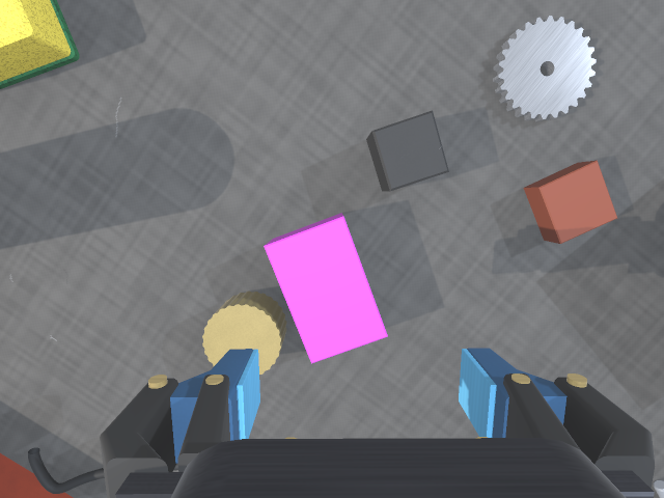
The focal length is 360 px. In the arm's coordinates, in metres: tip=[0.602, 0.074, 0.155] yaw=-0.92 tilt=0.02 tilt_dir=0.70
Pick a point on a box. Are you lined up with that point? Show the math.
Box: at (326, 287)
Spot straight below the gripper: (349, 308)
Error right in the image ~ -0.012 m
Error up in the image ~ 0.012 m
Image right, in the arm's axes = (cos(yaw), sin(yaw)) = (cos(-0.92), sin(-0.92)) = (0.606, -0.796)
Image up, in the arm's axes = (-sin(yaw), cos(yaw)) = (0.796, 0.606)
Move = error right * image right + error up * image up = -0.012 * (0.606, -0.796) + 0.012 * (0.796, 0.606) = (0.002, 0.017) m
Goal = tip + move = (0.602, 0.074) + (0.002, 0.017) = (0.604, 0.091) m
Length of the move = sqrt(0.002**2 + 0.017**2) = 0.017 m
Lined up (within 0.02 m)? 0.017 < 0.02, so yes
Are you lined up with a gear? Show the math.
Gear: at (559, 64)
Spot straight below the gripper: (349, 308)
Error right in the image ~ 0.117 m
Error up in the image ~ 0.131 m
Image right, in the arm's axes = (cos(yaw), sin(yaw)) = (cos(-0.92), sin(-0.92)) = (0.606, -0.796)
Image up, in the arm's axes = (-sin(yaw), cos(yaw)) = (0.796, 0.606)
Move = error right * image right + error up * image up = 0.117 * (0.606, -0.796) + 0.131 * (0.796, 0.606) = (0.175, -0.014) m
Goal = tip + move = (0.602, 0.074) + (0.175, -0.014) = (0.777, 0.060) m
Length of the move = sqrt(0.175**2 + (-0.014)**2) = 0.176 m
Lined up (within 0.02 m)? 0.176 >= 0.02, so no
